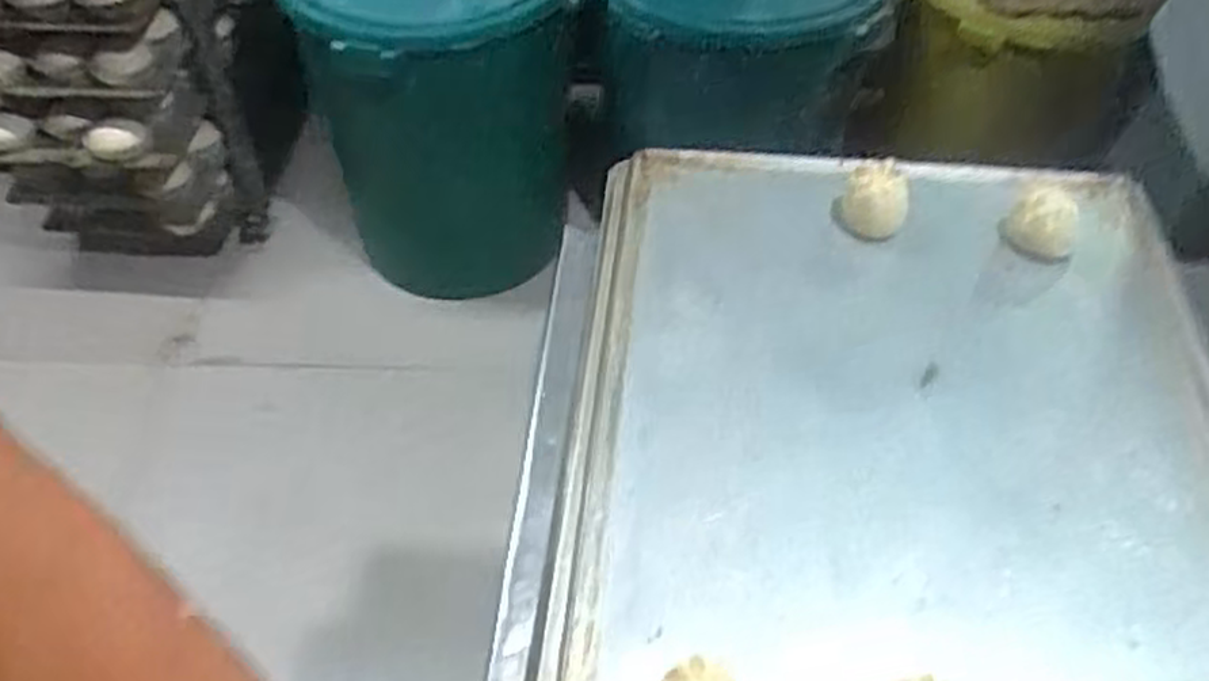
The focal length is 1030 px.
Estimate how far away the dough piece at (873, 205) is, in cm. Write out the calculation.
Opposite edges: (873, 159), (873, 241)
Physical span ~ 5.1 cm
Span in the image = 241 - 159 = 82 px
Distance from the camera = focal length * physical span / span in the image = 1030 * 5.1 / 82 = 64.1 cm
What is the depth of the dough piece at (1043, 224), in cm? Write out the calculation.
Opposite edges: (999, 224), (1079, 224)
Physical span ~ 4.8 cm
Span in the image = 1079 - 999 = 80 px
Distance from the camera = focal length * physical span / span in the image = 1030 * 4.8 / 80 = 61.8 cm
